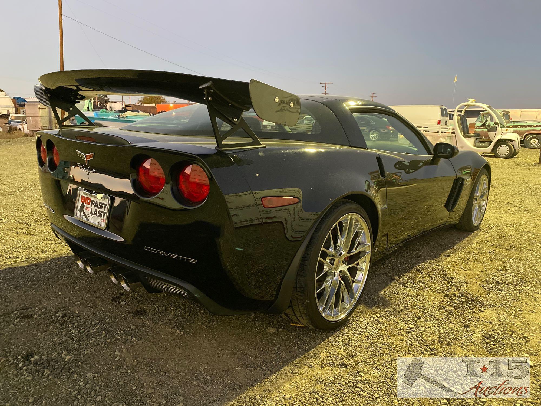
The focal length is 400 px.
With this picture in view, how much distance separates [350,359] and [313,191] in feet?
2.89

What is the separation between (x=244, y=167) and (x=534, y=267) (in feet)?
9.66

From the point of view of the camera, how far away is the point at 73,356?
193cm

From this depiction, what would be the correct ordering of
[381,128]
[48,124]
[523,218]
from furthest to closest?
[48,124], [523,218], [381,128]

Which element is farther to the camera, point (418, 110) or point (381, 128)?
point (418, 110)

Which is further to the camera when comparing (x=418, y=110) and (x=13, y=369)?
(x=418, y=110)

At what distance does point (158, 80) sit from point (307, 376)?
4.98 ft

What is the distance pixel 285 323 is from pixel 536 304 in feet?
5.67

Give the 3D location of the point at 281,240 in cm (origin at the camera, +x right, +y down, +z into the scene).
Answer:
(5, 17, 185)

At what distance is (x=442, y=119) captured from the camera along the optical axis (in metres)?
19.1

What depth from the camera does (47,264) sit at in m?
2.99

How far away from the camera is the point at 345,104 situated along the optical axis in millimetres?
2666

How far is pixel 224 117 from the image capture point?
5.73 ft

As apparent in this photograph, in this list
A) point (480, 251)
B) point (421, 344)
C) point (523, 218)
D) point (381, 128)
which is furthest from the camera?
point (523, 218)

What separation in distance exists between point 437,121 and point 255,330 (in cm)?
1906

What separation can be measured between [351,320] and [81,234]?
5.33 ft

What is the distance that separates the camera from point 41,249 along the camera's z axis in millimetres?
3293

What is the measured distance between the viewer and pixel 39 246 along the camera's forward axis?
11.1ft

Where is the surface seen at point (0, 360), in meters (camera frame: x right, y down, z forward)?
(-1.27, 0.74, 1.86)

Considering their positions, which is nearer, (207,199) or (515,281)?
(207,199)

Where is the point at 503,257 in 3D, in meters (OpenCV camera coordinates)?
(2.08, 0.49, 3.54)

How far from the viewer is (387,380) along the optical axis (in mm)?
1880

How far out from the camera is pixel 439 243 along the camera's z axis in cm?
393
